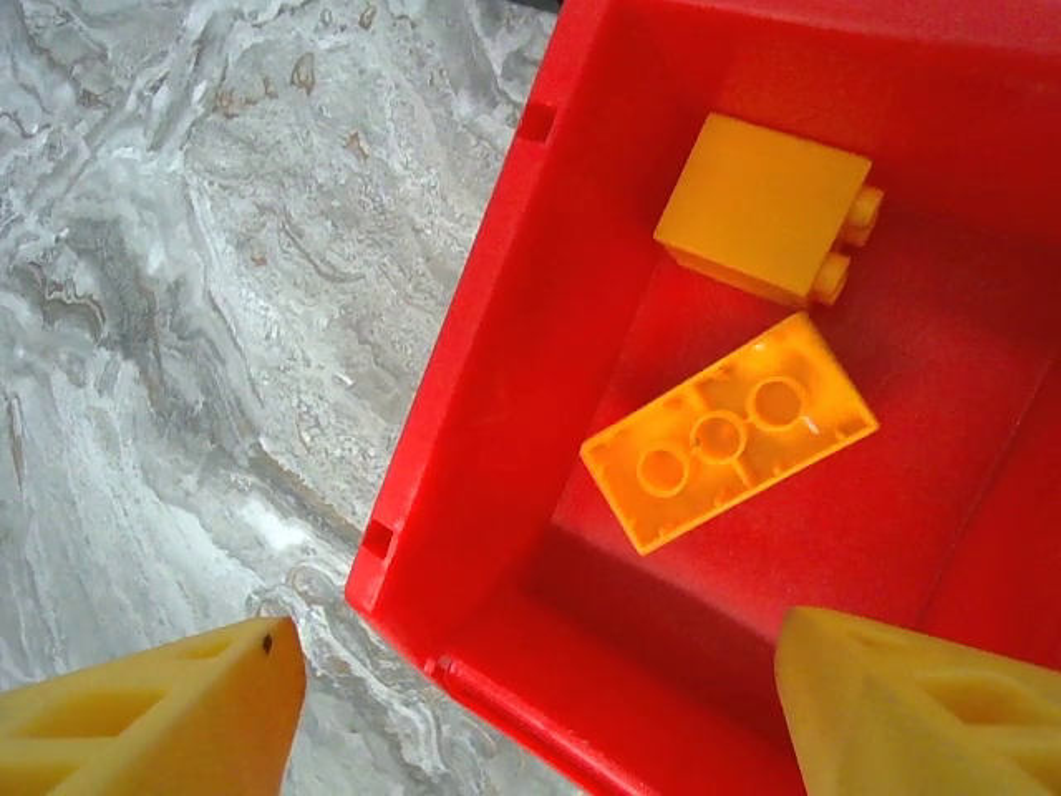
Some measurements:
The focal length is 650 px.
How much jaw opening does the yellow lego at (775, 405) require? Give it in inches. 1.2
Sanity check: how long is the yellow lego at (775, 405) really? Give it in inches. 2.5
